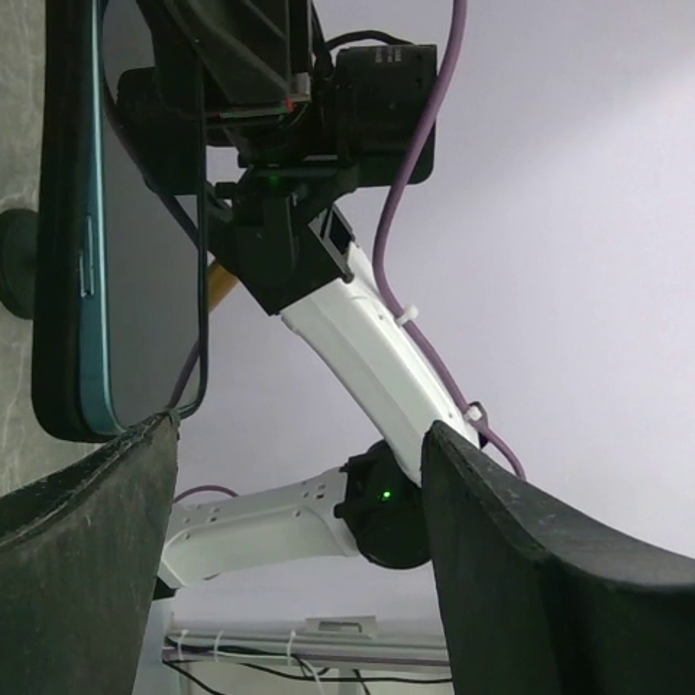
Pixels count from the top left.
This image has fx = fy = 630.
In the direction the fingers point, how far is the dark phone case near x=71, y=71 ahead of the jaws?
a) 0.070 m
b) 0.038 m
c) 0.021 m
d) 0.011 m
Answer: a) 0.070 m
Compared with the jaws, is the dark phone case on the left or the right?
a) right
b) left
Answer: b) left
